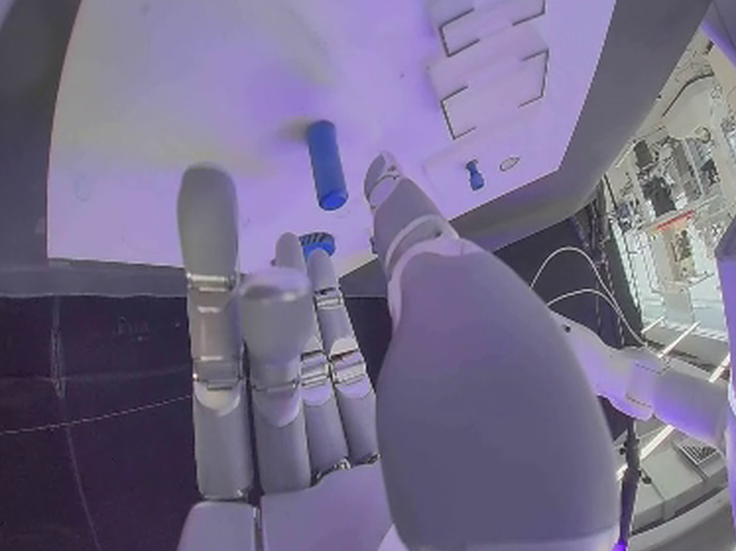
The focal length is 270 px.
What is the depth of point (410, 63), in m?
0.124
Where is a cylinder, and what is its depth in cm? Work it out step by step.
Position in the image: (319, 136)
Endpoints: (318, 123), (335, 210)
Size in the image = sqrt((335 - 318)**2 + (210 - 123)**2) = 89 px
Real size ~ 4.4 cm
Distance from the camera = focal length * real size / size in the image = 270 * 4.4 / 89 = 13.3 cm
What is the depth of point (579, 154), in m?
0.291
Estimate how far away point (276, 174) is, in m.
0.167
